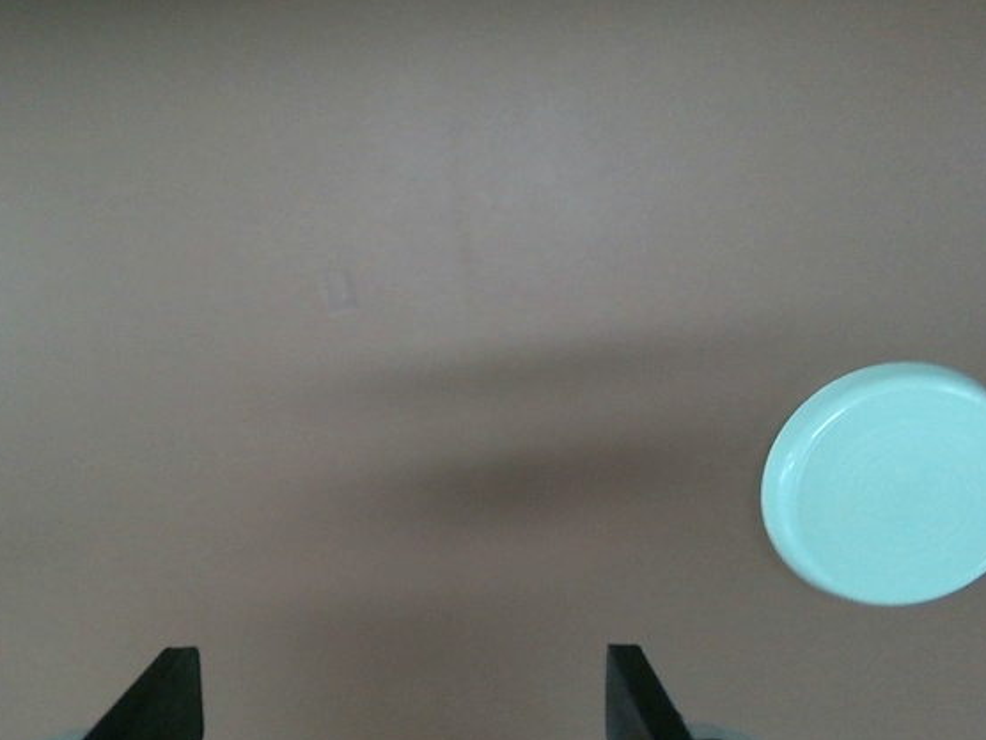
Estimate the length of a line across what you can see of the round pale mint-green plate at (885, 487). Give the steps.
Real size ≈ 17.7 cm
Edges: (884, 364), (884, 604)
Size in the image = 604 - 364 = 240 px
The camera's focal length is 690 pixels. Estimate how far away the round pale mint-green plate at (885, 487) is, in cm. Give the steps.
Distance from the camera = focal length × real size / size in the image = 690 × 17.7 / 240 = 50.9 cm
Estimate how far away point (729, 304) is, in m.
0.48
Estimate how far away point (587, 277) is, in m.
0.48
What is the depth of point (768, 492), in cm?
50.0
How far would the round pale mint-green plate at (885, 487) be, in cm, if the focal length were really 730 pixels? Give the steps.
Distance from the camera = focal length × real size / size in the image = 730 × 17.7 / 240 = 53.8 cm
